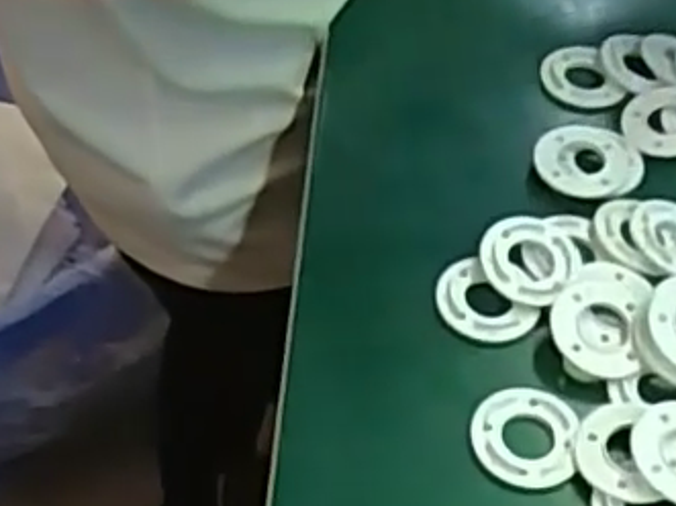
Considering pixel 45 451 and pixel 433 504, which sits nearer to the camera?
pixel 433 504

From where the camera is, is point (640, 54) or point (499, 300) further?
point (640, 54)

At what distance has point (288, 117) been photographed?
0.644 metres

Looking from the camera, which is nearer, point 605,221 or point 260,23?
point 605,221

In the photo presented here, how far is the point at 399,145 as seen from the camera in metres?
0.581

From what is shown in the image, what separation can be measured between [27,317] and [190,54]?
2.245ft

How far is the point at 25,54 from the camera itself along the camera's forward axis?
59.6cm

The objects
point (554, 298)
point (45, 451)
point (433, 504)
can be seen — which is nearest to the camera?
point (433, 504)

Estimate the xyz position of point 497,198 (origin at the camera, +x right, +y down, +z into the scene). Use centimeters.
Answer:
(7.5, -2.5, 55.3)

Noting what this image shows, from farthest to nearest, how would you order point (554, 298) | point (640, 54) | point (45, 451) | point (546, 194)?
point (45, 451) > point (640, 54) > point (546, 194) > point (554, 298)

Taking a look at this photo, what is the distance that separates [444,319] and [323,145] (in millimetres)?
125

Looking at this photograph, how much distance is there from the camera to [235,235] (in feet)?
2.188

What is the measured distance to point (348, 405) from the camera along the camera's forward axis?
1.554 ft

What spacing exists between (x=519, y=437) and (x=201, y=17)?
27.0 centimetres

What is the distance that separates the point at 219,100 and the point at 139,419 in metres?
0.779

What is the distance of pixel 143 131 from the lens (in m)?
0.621

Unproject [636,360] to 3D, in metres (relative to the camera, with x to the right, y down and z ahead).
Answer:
(0.124, 0.044, 0.486)

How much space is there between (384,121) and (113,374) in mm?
792

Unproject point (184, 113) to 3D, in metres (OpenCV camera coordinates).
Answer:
(-0.081, -0.074, 0.622)

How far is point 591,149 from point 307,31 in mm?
162

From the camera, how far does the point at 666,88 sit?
0.594m

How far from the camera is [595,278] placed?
0.508 metres

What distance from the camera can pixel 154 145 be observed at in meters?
0.624
